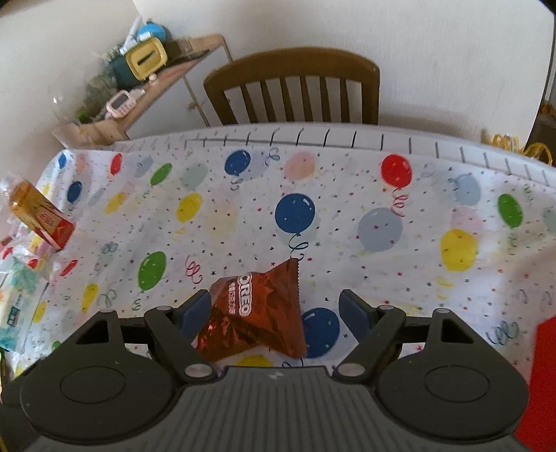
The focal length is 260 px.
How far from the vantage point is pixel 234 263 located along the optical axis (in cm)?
26.4

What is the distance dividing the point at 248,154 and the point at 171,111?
1.547 feet

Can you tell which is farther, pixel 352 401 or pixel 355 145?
pixel 355 145

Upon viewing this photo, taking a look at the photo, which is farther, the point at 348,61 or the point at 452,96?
the point at 452,96

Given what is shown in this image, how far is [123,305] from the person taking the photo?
26.7 cm

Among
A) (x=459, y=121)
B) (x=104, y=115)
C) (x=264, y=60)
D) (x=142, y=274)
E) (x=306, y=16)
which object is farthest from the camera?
(x=459, y=121)

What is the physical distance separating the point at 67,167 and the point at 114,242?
32.7 centimetres

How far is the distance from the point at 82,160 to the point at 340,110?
63.7cm

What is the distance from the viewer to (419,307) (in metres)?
0.192

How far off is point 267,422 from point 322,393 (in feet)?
0.048

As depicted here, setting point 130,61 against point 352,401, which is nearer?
point 352,401

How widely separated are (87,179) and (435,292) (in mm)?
628

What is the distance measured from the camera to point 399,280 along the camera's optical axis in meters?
0.211

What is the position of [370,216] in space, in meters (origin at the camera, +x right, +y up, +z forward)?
(0.097, 0.016, 0.254)

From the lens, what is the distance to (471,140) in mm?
819

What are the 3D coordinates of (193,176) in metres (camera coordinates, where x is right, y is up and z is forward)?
(-0.118, 0.080, 0.359)

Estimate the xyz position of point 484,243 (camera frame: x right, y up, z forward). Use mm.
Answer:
(212, -12, 201)

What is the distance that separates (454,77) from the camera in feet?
2.101

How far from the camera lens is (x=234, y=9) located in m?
0.678

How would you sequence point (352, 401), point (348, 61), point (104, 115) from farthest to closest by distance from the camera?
point (104, 115), point (348, 61), point (352, 401)

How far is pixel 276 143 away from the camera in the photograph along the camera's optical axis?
1.158 ft

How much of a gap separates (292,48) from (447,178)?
1.570 feet

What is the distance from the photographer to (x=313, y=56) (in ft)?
1.616
